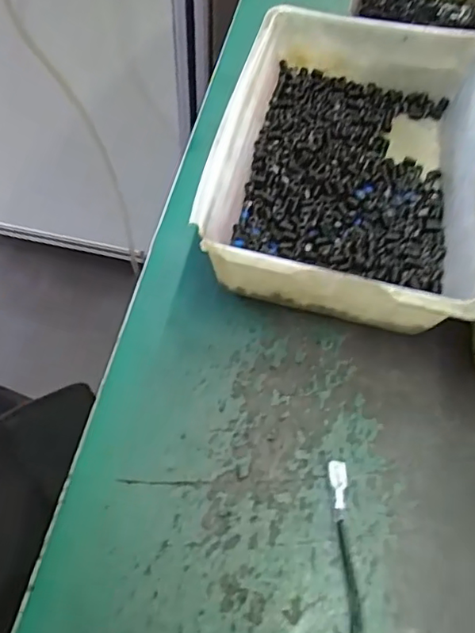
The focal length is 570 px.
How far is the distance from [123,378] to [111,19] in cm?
52.9

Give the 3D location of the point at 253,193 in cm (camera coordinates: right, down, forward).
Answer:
(0.9, -7.1, 32.4)

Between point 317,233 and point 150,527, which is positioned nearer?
point 150,527

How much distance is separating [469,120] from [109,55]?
1.678ft

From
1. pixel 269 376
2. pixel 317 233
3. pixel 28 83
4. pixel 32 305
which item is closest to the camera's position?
pixel 269 376

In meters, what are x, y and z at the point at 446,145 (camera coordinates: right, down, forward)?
(0.129, -0.106, 0.345)

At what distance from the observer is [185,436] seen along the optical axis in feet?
0.88

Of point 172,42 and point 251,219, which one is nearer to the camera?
point 251,219

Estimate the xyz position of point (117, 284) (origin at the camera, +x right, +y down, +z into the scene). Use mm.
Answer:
(-256, -69, 1213)

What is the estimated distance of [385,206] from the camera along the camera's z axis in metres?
0.32

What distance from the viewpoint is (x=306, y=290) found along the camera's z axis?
0.27 metres

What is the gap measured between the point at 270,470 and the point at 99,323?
3.390 feet

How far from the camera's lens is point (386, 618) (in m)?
0.23

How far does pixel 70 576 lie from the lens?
0.24 meters

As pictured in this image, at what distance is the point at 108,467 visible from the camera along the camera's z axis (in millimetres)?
261

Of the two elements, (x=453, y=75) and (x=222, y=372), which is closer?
(x=222, y=372)

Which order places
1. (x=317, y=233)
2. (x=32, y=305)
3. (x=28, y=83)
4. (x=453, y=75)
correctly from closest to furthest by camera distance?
1. (x=317, y=233)
2. (x=453, y=75)
3. (x=28, y=83)
4. (x=32, y=305)

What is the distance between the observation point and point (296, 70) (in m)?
0.37

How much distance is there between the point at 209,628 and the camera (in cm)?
23.1

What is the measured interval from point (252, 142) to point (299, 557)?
0.22 m

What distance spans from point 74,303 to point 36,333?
0.352 feet

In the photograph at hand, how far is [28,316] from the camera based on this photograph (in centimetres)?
124.0

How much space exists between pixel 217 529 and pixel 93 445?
0.07 m
